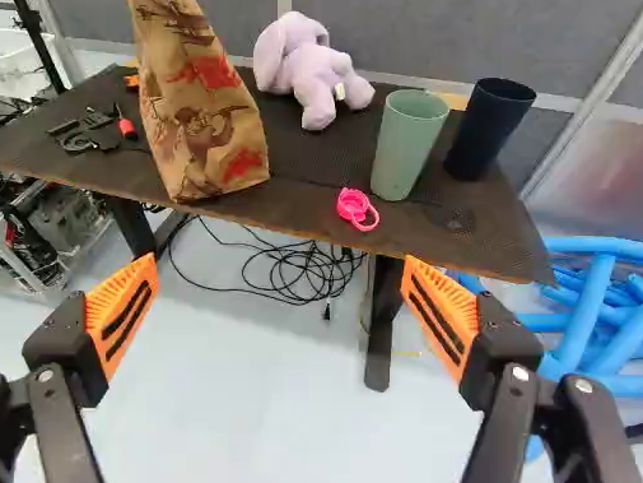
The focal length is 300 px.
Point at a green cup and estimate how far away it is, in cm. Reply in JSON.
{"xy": [405, 159], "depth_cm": 47.7}
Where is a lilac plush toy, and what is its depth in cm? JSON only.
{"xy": [296, 60], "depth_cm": 72.4}
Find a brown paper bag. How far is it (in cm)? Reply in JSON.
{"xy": [199, 111], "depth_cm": 42.1}
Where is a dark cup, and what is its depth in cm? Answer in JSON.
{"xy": [499, 105], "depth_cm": 48.0}
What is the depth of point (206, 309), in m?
1.077
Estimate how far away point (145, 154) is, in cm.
62.8
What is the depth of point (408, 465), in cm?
77.6
